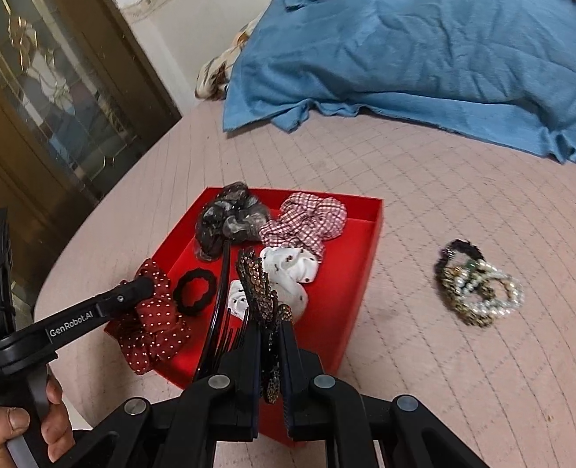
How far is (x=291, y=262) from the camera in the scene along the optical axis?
0.219 metres

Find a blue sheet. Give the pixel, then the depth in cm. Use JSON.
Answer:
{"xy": [423, 51], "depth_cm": 34.2}

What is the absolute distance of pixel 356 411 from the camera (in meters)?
0.061

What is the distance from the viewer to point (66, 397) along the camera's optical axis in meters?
0.226

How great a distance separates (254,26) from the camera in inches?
23.69

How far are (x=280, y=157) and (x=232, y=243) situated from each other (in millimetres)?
202

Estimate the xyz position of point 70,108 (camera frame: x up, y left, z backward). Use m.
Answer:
(0.493, 0.779, -0.674)

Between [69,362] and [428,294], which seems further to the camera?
[69,362]

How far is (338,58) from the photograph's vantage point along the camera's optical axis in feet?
1.396

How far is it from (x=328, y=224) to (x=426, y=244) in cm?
10.6

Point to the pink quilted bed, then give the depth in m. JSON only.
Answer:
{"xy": [445, 394], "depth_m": 0.155}

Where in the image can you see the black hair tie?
(196,292)

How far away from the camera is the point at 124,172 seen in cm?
95.1

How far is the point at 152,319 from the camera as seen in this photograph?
188 millimetres

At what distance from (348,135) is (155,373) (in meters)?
0.442

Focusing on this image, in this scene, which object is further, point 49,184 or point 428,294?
point 49,184

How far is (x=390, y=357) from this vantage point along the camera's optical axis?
0.192 metres

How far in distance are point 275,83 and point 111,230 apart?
455mm

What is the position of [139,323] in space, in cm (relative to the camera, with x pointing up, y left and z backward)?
(-7.3, 12.3, -19.1)

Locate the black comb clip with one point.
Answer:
(221, 302)

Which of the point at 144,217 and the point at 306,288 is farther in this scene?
the point at 144,217
